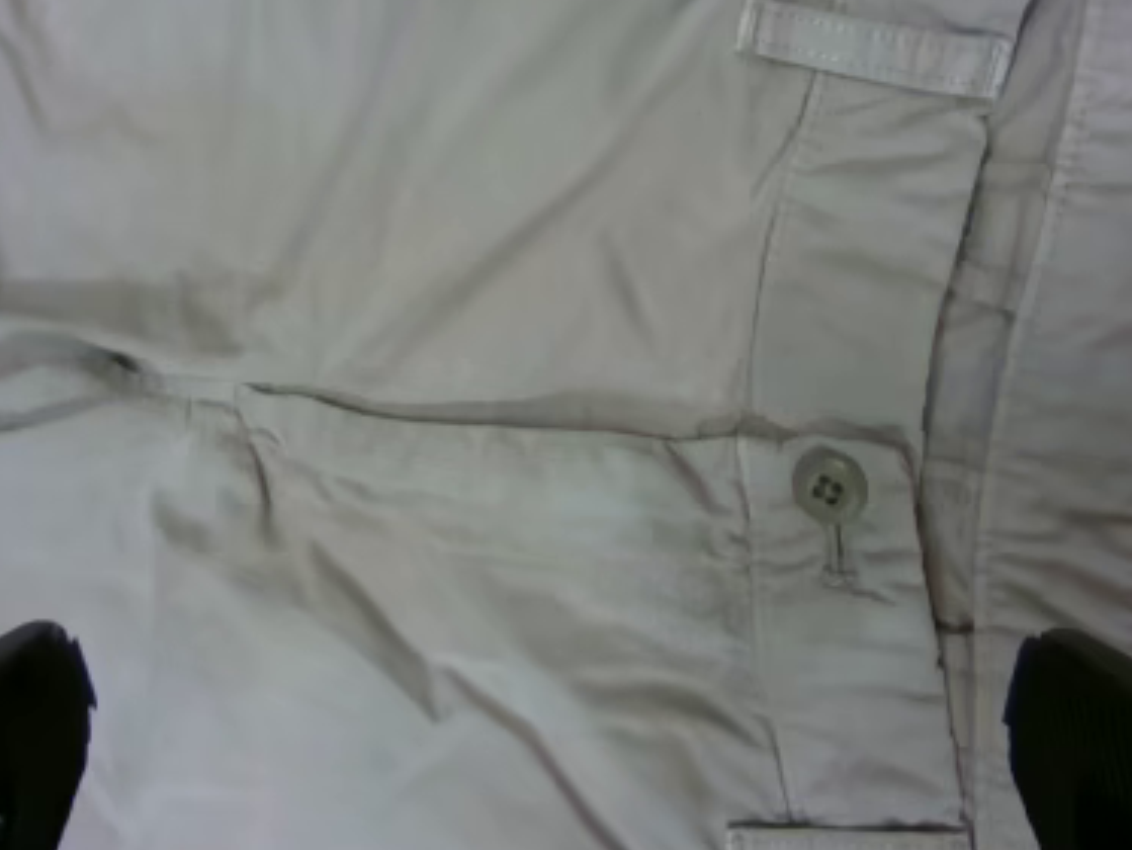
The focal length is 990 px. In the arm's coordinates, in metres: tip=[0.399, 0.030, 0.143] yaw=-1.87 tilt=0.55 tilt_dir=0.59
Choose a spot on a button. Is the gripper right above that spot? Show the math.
Button: at (830, 478)
Where the gripper would land: (828, 415)
Gap right in the picture ≈ 0.000 m
Gap up in the picture ≈ -0.015 m
Picture right, in the arm's axes = (cos(yaw), sin(yaw)) = (cos(-1.87), sin(-1.87)) = (-0.295, -0.956)
Picture up, in the arm's axes = (-sin(yaw), cos(yaw)) = (0.956, -0.295)
Move = gap right × picture right + gap up × picture up = 0.000 × (-0.295, -0.956) + (-0.015) × (0.956, -0.295) = (-0.014, 0.004) m
Goal = tip + move = (0.399, 0.030) + (-0.014, 0.004) = (0.385, 0.034) m
Distance to move = √((-0.014)² + 0.004²) = 0.015 m
Lined up (within 0.02 m)? 0.015 < 0.02, so yes
